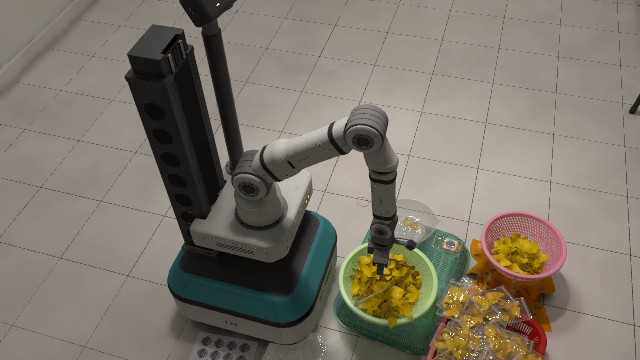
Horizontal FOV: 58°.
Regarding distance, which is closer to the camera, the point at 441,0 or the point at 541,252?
the point at 541,252

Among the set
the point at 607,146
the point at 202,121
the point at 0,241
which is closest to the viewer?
the point at 202,121

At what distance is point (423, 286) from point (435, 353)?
0.221 metres

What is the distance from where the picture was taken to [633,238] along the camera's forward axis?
2.240 m

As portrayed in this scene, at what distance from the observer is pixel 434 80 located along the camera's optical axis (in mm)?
2923

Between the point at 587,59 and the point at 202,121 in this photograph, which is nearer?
the point at 202,121

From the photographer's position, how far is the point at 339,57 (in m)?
3.080

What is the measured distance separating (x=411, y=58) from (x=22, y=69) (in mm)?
2053

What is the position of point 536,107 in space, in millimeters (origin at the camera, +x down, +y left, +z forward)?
(-343, -1025, 2760)

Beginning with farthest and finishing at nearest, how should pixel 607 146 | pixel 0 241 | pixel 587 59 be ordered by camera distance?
pixel 587 59 > pixel 607 146 > pixel 0 241

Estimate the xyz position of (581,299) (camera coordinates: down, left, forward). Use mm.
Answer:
(425, -930, 2074)

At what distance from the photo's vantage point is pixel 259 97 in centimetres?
288.5

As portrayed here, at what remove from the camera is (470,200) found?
239.6 centimetres

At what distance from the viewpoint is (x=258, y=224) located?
1.745 metres

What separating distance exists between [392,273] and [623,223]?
3.262 ft

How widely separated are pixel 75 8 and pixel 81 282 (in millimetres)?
1893

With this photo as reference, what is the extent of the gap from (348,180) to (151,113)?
1.155 meters

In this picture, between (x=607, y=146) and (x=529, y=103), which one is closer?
(x=607, y=146)

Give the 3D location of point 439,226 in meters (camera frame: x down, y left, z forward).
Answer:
(0.185, -0.474, 2.314)

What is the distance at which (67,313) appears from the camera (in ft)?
6.938

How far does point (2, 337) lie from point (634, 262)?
2.308 m

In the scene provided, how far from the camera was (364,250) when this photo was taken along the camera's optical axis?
6.634 feet

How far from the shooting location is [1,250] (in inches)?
91.17
